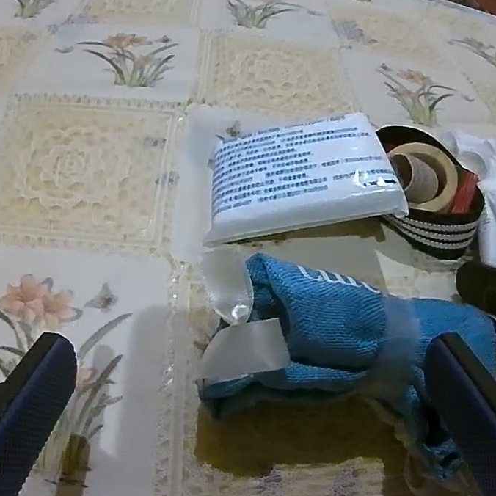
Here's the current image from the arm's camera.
Which has more distance from the camera: the white plastic packet at (325, 171) or the blue woven cloth at (354, 340)?
Options: the blue woven cloth | the white plastic packet
the white plastic packet
Q: distance between the blue woven cloth at (354, 340) and the white plastic packet at (325, 171)?
Options: 78 millimeters | 130 millimeters
78 millimeters
The white plastic packet at (325, 171) — real length?
Options: 74 millimeters | 42 millimeters | 24 millimeters
74 millimeters
